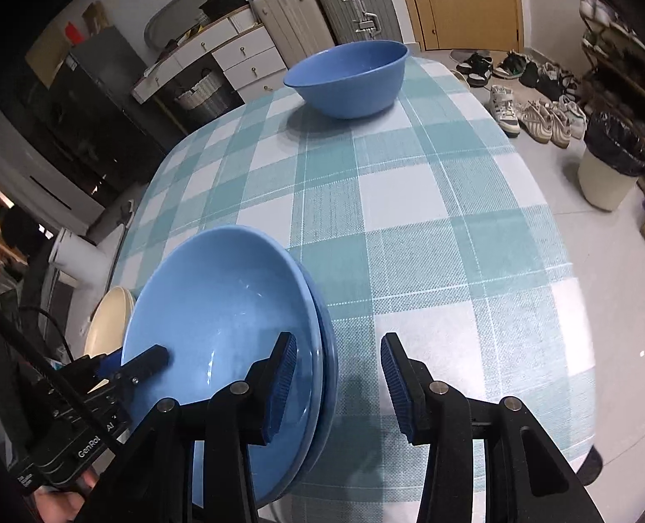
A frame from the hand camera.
### depth from camera for the spot at (x=186, y=99)
1220 mm

### closer one? the spot at (x=490, y=223) / the spot at (x=484, y=127)
the spot at (x=490, y=223)

### Distance of the spot at (x=466, y=344) relative to the spot at (x=206, y=382)?
207 mm

### Can you estimate how far the spot at (x=490, y=223) is from the spot at (x=186, y=99)?
1774 mm

